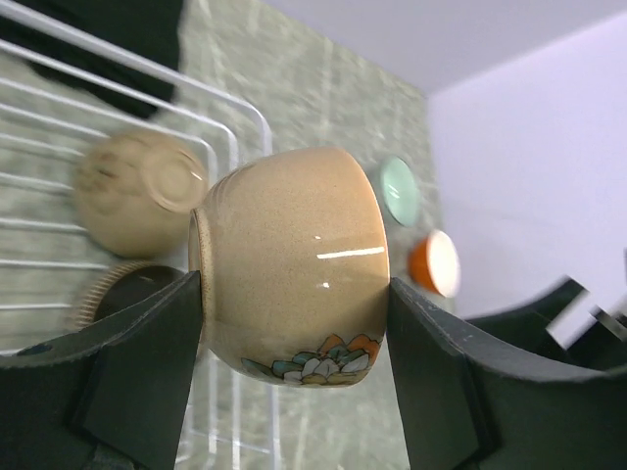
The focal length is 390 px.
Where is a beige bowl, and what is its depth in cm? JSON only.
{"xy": [288, 247], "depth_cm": 13.4}
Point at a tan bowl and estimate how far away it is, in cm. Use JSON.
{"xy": [140, 181], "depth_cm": 27.7}
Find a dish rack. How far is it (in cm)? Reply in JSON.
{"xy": [201, 436], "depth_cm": 36.3}
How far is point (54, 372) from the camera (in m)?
0.061
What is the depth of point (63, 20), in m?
0.307
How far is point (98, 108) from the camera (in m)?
0.339
